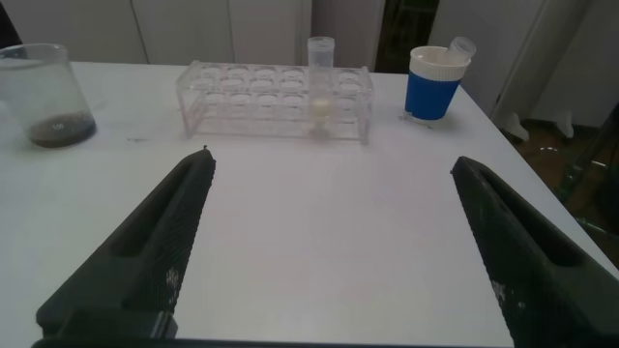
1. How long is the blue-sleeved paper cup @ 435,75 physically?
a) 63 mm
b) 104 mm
b
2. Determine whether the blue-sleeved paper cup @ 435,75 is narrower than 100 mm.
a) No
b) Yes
b
